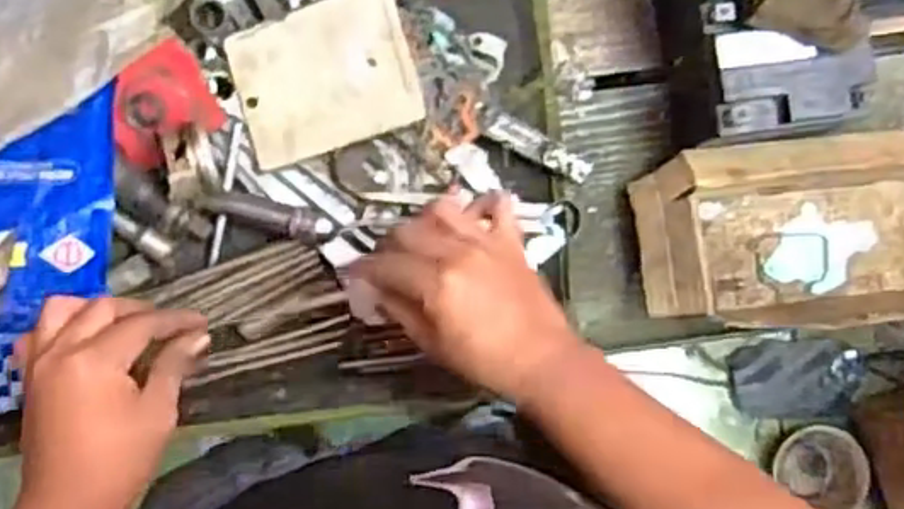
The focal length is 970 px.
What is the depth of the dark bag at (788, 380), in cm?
150.1
